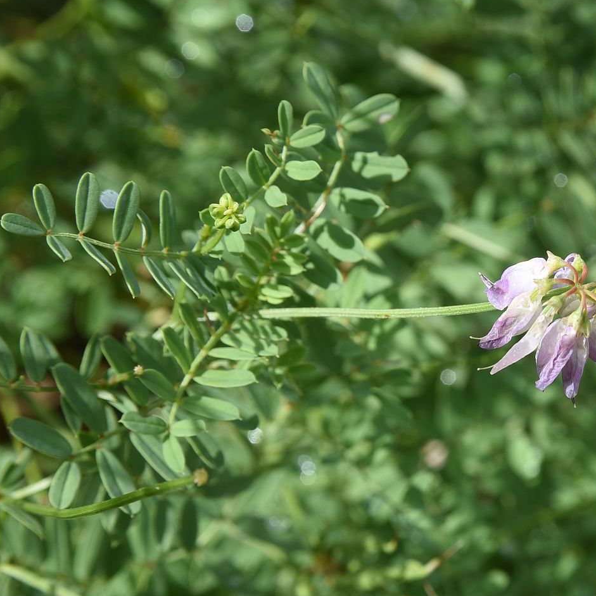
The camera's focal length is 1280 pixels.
I'm wondering how far the green stem near 373,312 is from the pink and purple flower cluster near 572,326. A rough figure will do. Write numbers in words.
three centimetres
Based on this photo, what's the distance between the oval green leaflet near 40,437 and the purple keel petal near 526,342? A rough figure will do. Write numbers in words.
nine centimetres
